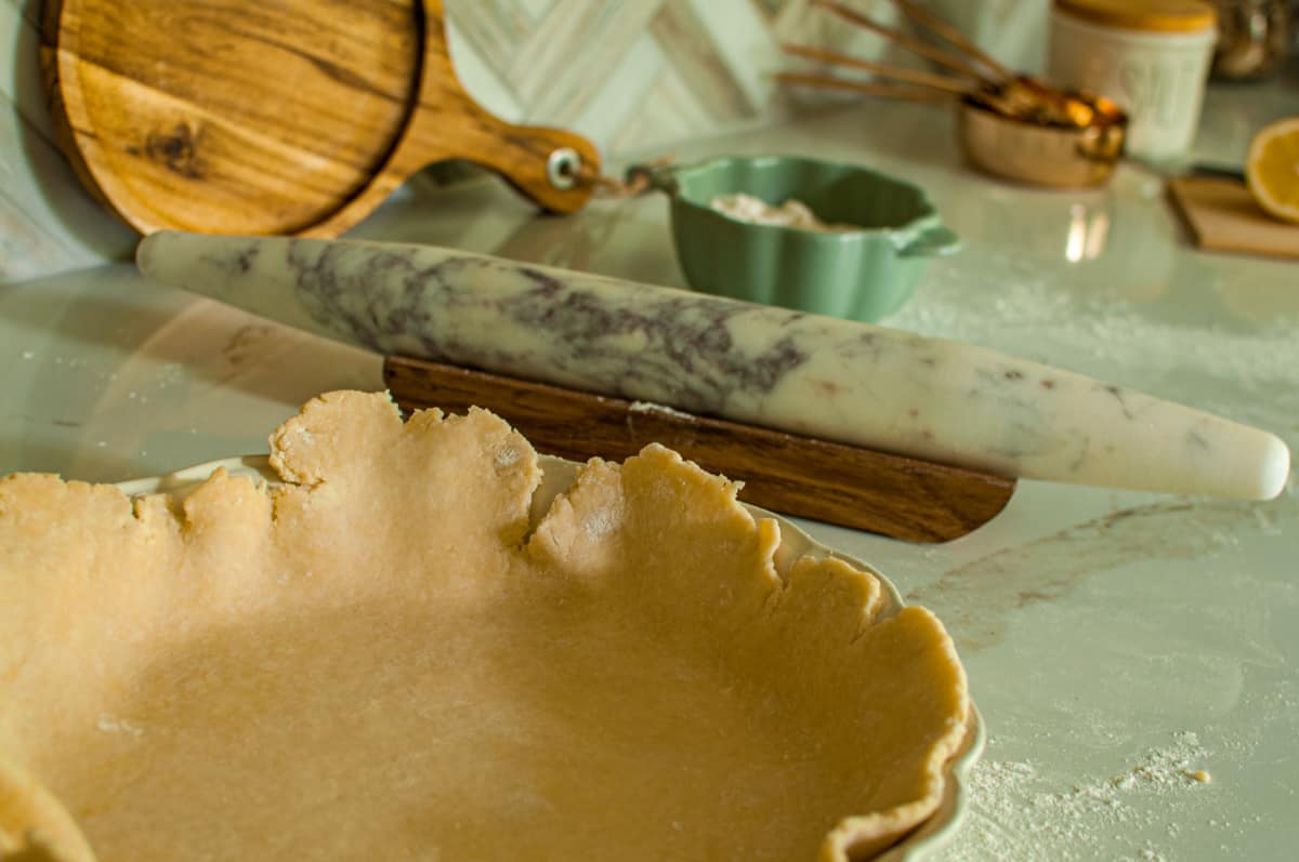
Measured point to point, the marble rolling pin near [729, 357] and the green ceramic dish near [798, 252] are 4 inches apart.
The marble rolling pin is at a depth of 27 inches.
Based on the photo, the length of the marble rolling pin is estimated at 15 inches.
